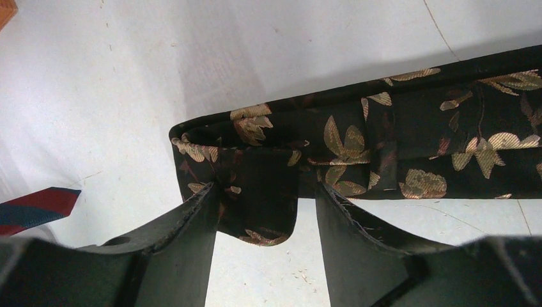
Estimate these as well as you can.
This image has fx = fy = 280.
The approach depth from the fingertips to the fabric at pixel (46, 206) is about 3.0cm.
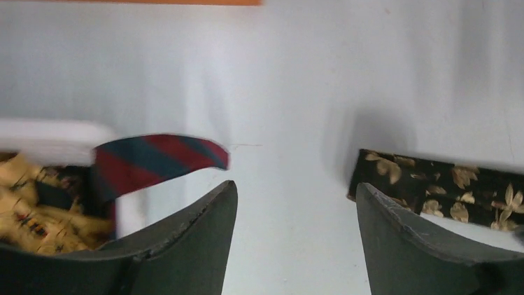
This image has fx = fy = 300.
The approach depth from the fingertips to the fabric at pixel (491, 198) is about 7.5cm.
